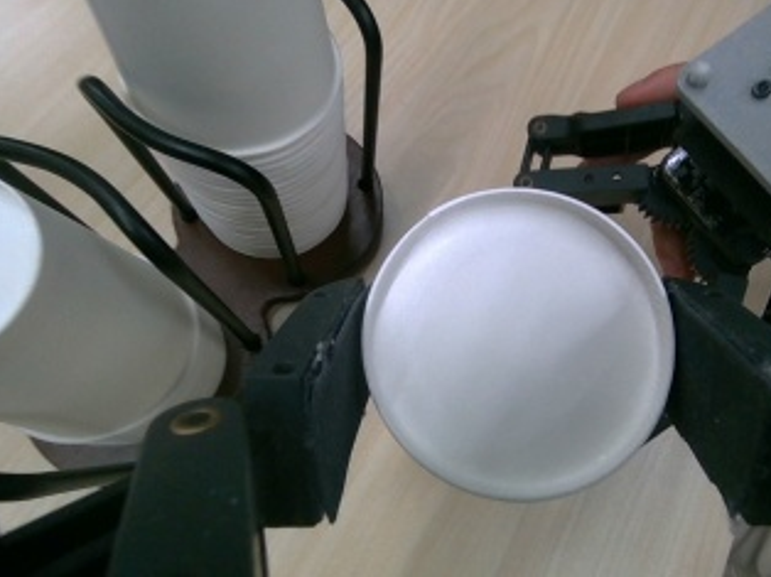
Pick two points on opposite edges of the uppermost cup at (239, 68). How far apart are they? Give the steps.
Real size ≈ 6.3 cm
Edges: (119, 68), (332, 68)
Size in the image = 332 - 119 = 213 px
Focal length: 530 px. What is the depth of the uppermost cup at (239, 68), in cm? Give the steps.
Depth = focal length * real size / size in the image = 530 * 6.3 / 213 = 15.7 cm
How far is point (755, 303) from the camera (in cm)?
32.9
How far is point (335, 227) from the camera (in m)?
0.28
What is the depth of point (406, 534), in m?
0.25
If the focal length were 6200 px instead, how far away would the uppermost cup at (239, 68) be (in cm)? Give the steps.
Depth = focal length * real size / size in the image = 6200 * 6.3 / 213 = 183.4 cm
